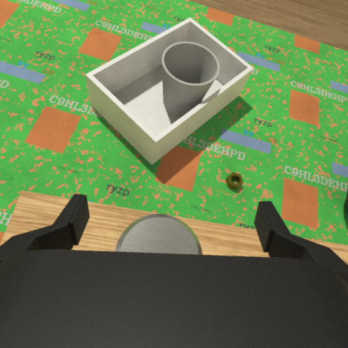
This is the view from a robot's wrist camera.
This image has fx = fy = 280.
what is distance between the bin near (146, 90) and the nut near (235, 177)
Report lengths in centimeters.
18.5 cm.
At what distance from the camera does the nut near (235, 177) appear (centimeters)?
38.2 cm.
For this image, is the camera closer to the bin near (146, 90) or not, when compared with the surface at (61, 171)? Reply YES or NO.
NO.
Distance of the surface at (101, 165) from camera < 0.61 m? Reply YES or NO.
YES.
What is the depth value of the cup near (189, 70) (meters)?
0.404 m.
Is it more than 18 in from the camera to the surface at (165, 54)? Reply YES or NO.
NO.
